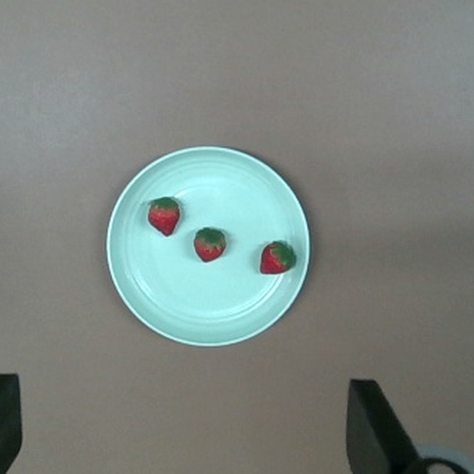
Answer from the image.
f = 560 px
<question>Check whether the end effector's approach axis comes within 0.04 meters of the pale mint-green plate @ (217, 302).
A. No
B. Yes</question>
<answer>A.</answer>
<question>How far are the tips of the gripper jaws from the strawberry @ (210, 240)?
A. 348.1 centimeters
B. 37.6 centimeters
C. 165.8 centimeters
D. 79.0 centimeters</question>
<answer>B.</answer>
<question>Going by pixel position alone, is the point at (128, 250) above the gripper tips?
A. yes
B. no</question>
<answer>A.</answer>
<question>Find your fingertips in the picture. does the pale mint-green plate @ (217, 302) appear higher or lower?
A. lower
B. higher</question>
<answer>B.</answer>
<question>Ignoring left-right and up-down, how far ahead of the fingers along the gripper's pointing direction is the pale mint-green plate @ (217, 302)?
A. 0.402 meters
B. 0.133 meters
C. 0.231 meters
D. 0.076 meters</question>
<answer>A.</answer>
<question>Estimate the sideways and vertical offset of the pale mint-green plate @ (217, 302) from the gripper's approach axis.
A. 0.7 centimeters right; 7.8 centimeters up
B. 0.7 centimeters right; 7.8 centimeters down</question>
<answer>B.</answer>
